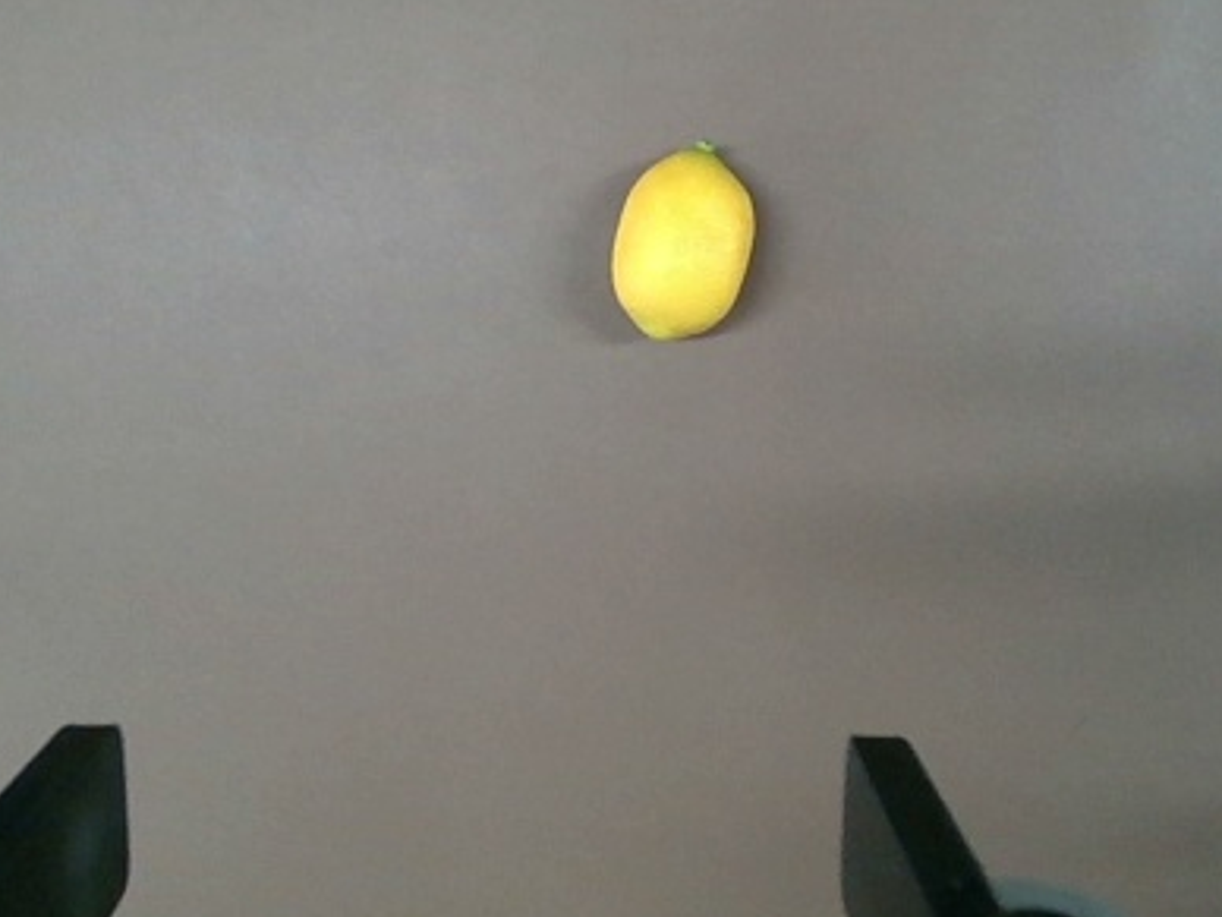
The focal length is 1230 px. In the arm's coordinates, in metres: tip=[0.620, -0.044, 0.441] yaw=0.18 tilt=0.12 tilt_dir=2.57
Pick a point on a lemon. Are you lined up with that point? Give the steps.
Lemon: at (691, 225)
Spot straight below the gripper: (623, 452)
Error right in the picture ~ 0.035 m
Error up in the picture ~ 0.107 m
Picture right, in the arm's axes = (cos(yaw), sin(yaw)) = (cos(0.18), sin(0.18)) = (0.984, 0.179)
Picture up, in the arm's axes = (-sin(yaw), cos(yaw)) = (-0.179, 0.984)
Move = error right * picture right + error up * picture up = 0.035 * (0.984, 0.179) + 0.107 * (-0.179, 0.984) = (0.015, 0.112) m
New position = tip + move = (0.620, -0.044) + (0.015, 0.112) = (0.635, 0.068) m
Length of the move = sqrt(0.015**2 + 0.112**2) = 0.113 m
Lined up (within 0.02 m)? 0.113 >= 0.02, so no
